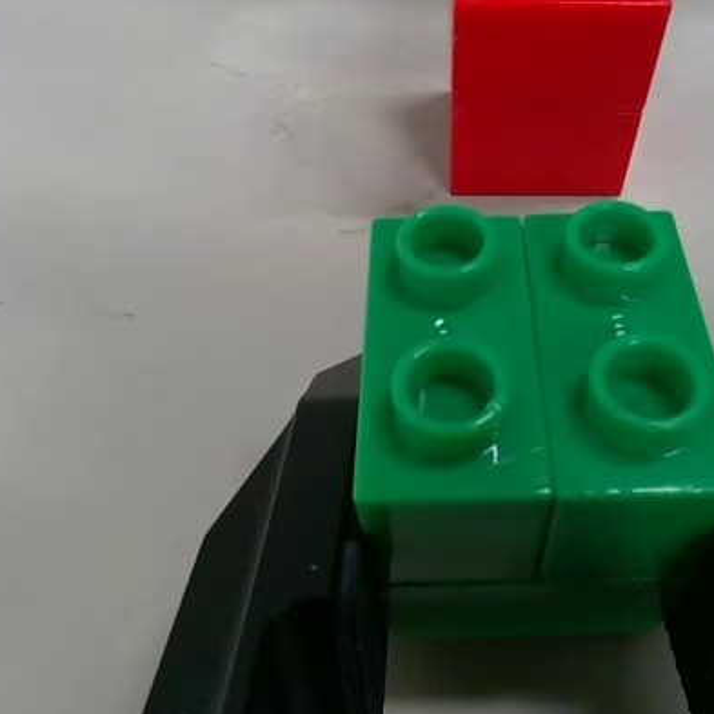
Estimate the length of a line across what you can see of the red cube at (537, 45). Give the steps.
Physical size ≈ 3.2 cm
Edge pixels: (451, 45), (662, 45)
Apparent size = 662 − 451 = 211 px
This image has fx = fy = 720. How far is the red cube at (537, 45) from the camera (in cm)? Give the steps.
Depth = focal length × physical size / apparent size = 720 × 3.2 / 211 = 10.9 cm
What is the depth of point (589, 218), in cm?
7.8
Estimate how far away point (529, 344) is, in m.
0.071
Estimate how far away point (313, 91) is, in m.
0.149
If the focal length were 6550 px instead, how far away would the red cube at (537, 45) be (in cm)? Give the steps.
Depth = focal length × physical size / apparent size = 6550 × 3.2 / 211 = 99.3 cm
